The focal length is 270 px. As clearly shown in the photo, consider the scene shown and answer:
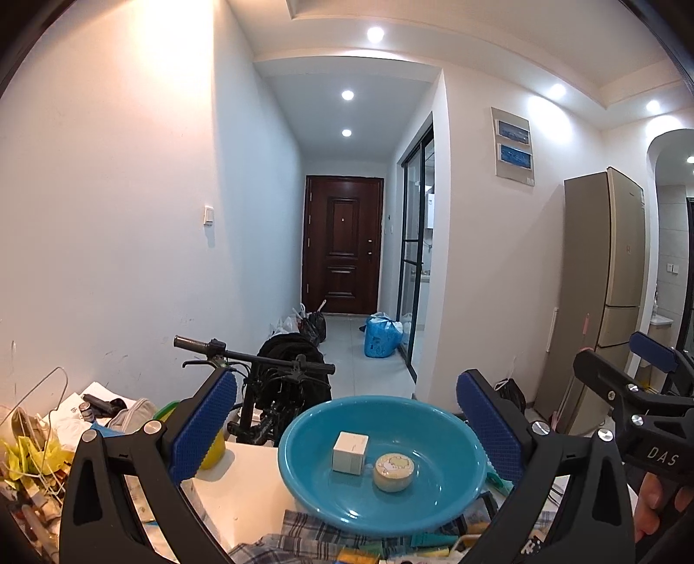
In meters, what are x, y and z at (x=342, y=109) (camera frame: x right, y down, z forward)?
(-0.043, -1.714, 2.073)

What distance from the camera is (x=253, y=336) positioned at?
188.9 centimetres

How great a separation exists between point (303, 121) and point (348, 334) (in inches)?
100.38

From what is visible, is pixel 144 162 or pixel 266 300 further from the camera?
pixel 266 300

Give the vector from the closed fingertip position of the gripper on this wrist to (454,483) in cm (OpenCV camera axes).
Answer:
(18.2, 28.6, 20.8)

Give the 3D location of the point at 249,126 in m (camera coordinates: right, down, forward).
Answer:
(-0.632, -1.085, 1.402)

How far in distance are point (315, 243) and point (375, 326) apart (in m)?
1.837

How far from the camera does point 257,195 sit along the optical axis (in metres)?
1.781

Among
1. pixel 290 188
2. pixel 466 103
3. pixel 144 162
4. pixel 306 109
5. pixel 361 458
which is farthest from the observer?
pixel 290 188

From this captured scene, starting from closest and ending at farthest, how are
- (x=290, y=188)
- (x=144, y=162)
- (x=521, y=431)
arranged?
(x=521, y=431) → (x=144, y=162) → (x=290, y=188)

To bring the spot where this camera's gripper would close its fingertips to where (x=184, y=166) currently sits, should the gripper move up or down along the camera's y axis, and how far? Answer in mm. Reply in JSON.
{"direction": "up", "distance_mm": 545}

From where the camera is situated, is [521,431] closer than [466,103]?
Yes

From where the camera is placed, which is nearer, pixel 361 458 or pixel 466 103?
pixel 361 458

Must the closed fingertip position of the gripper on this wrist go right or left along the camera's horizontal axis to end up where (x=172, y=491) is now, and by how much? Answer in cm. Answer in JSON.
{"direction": "left", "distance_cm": 4.1}

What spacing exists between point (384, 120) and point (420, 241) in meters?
1.292

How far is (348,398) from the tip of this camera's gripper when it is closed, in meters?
0.434

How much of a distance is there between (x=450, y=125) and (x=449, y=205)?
507 mm

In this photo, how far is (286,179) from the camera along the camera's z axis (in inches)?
101.81

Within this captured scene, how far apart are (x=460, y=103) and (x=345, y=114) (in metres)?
1.328

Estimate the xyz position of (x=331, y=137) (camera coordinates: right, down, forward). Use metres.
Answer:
(-0.187, -1.881, 2.840)

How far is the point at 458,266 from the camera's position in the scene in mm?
1401

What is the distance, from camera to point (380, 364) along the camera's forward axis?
249.9 cm

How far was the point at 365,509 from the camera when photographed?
0.326 meters

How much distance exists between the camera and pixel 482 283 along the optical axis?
1.417 metres

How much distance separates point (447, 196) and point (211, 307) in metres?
1.407

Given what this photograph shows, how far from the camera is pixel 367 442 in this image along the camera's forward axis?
1.426 ft

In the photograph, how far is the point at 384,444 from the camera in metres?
0.487
